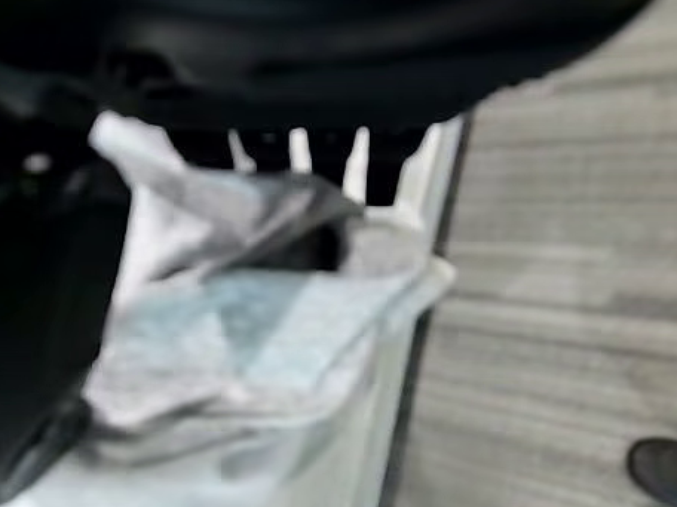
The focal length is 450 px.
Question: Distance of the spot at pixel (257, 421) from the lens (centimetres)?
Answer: 14.1 centimetres

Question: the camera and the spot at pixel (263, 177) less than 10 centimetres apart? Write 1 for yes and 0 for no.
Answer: 0

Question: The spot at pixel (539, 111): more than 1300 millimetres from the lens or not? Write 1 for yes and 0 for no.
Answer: 0

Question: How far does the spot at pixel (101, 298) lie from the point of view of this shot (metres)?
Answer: 0.078 metres

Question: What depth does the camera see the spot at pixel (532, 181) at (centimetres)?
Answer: 70.9 centimetres

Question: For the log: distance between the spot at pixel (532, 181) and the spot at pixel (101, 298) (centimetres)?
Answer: 72.8 centimetres

